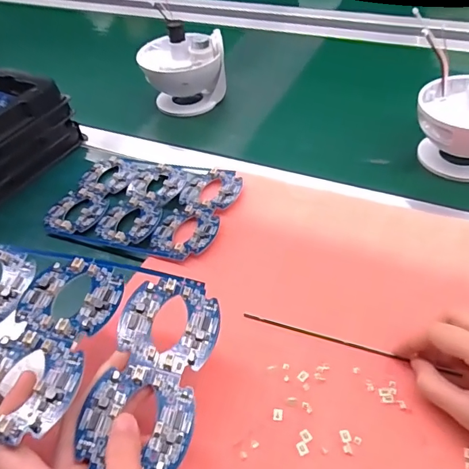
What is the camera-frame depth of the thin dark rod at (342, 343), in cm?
35.1
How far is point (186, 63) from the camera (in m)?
0.578
